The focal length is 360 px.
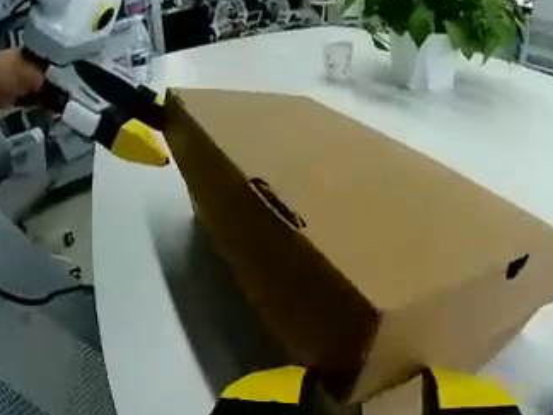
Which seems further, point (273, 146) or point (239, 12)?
point (239, 12)

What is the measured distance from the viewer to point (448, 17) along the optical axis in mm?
530

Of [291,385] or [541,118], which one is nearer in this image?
[291,385]

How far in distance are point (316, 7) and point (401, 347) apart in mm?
6219

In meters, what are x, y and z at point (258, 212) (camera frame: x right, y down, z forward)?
(-0.007, 0.002, 0.138)

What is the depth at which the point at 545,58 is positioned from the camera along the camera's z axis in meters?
2.293

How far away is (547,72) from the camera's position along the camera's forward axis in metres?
2.324

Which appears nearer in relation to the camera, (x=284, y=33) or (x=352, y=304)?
(x=352, y=304)

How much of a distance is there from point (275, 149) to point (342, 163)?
0.035 m

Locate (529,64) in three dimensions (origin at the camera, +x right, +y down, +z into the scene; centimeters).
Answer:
(217.2, -130.8, 243.1)

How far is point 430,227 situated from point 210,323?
0.195 metres

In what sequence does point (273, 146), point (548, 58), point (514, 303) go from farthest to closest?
point (548, 58), point (273, 146), point (514, 303)

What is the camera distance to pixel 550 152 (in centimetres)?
41.6

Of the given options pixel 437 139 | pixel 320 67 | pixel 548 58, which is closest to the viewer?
pixel 437 139

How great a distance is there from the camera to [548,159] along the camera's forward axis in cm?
40.0

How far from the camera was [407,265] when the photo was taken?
100 mm

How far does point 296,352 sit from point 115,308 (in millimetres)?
228

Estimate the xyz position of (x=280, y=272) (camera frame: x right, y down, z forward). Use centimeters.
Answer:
(0.1, 2.2, 12.4)

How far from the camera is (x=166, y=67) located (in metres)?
1.162

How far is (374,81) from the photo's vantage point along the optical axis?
0.751 meters

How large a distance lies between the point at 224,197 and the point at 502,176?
365 millimetres

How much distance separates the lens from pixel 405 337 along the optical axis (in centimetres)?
9.1

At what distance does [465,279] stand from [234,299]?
0.211m
